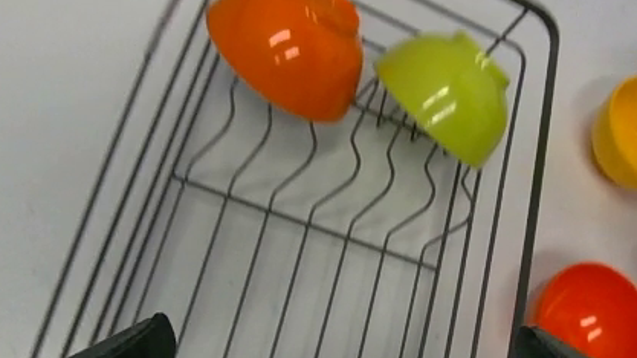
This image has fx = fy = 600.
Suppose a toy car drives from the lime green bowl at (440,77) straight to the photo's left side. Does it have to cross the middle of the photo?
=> yes
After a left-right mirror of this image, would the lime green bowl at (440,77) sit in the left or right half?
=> left
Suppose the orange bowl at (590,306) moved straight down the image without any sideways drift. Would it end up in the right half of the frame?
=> yes
